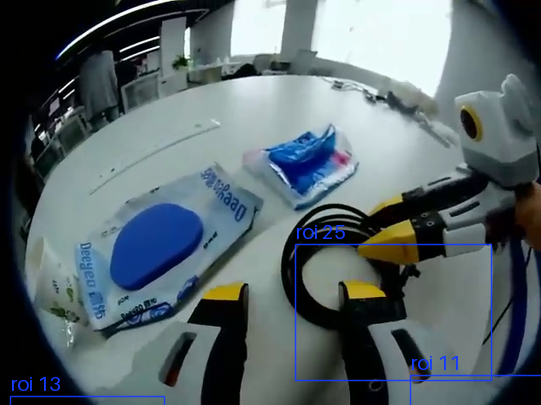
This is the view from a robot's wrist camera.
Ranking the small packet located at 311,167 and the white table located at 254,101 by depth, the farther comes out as the white table.
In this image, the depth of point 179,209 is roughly 152 millimetres.
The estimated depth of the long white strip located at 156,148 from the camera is 248 millimetres.
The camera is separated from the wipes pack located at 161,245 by 126 millimetres.
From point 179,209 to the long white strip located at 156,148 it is 198 millimetres.
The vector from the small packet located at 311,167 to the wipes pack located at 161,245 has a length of 185 millimetres.
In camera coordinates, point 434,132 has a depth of 574 millimetres.
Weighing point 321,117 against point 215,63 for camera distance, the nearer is point 321,117.
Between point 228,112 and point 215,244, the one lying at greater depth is point 228,112.
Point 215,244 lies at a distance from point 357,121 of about 434 millimetres.
